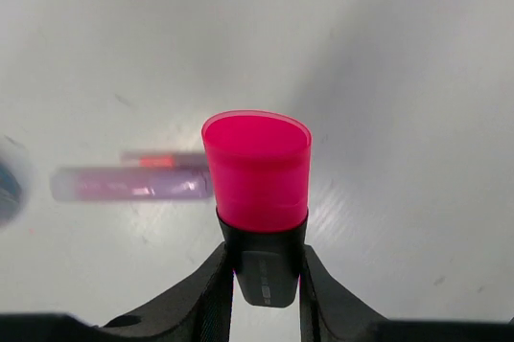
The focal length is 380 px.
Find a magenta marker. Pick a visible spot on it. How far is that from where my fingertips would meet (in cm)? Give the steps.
Where the fingertips would meet: pixel (267, 252), depth ≈ 14.9 cm
Magenta marker: pixel (257, 151), depth ≈ 9.1 cm
Ahead = object depth − fingertip depth = 9.1 − 14.9 = -5.8 cm
Right of the fingertips ≈ 0.0 cm
Down from the fingertips ≈ -3.1 cm
Distance = √(ahead² + right² + down²) = √((-5.8)² + 0.0² + (-3.1)²) = 6.6 cm
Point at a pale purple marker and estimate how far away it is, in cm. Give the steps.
Position in the image: (74, 185)
Edge pixels: (131, 168), (131, 199)
Size in pixels = 199 − 168 = 31 px
Real size ≈ 2.4 cm
Distance from the camera = focal length × real size ÷ size in pixels = 380 × 2.4 ÷ 31 = 29.4 cm
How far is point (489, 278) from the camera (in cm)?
32.9
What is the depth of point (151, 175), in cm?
27.8
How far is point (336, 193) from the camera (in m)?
0.30
